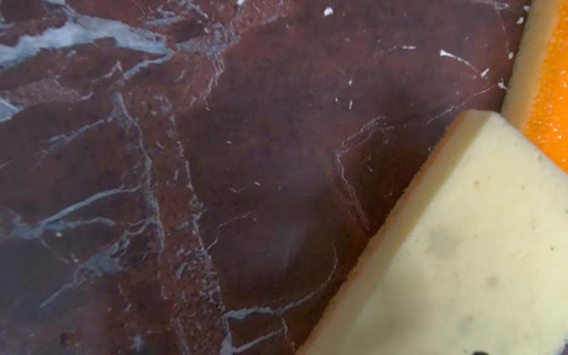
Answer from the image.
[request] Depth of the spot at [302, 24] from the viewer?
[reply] Around 128 mm
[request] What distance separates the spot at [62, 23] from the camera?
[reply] Around 113 mm
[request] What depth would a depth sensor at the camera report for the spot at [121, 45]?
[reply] Around 117 mm
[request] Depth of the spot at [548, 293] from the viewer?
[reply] Around 113 mm
